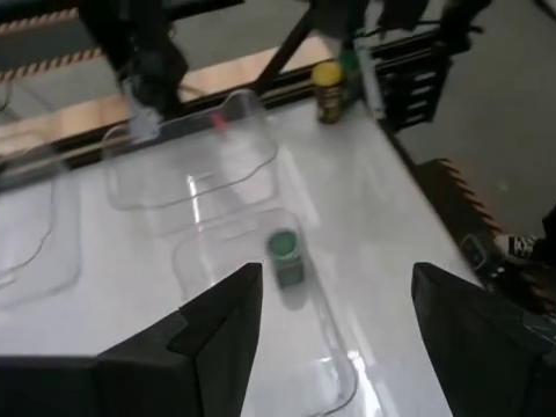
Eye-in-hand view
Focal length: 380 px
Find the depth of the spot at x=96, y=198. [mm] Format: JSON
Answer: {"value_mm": 686}
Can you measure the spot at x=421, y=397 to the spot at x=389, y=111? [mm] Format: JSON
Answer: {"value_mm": 627}
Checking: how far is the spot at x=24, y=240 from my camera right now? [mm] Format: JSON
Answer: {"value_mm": 653}
